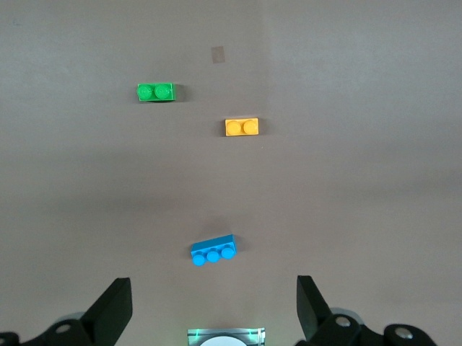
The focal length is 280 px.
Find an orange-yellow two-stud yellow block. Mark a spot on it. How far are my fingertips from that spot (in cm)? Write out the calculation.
Where the fingertips would meet: at (215, 281), depth ≈ 16.4 cm
Orange-yellow two-stud yellow block: at (236, 126), depth ≈ 52.8 cm
Forward = object depth - fingertip depth = 52.8 - 16.4 = 36.4 cm
Right of the fingertips ≈ 1.6 cm
Down from the fingertips ≈ -15.6 cm
Distance = √(forward² + right² + down²) = √(36.4² + 1.6² + (-15.6)²) = 39.6 cm
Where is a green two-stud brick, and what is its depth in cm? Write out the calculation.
Position in the image: (159, 91)
Opposite edges: (137, 92), (175, 92)
Apparent size = 175 - 137 = 38 px
Physical size ≈ 6.8 cm
Distance from the camera = focal length × physical size / apparent size = 280 × 6.8 / 38 = 50.1 cm
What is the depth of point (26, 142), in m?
0.568
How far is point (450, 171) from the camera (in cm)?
60.4
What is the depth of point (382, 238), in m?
0.643
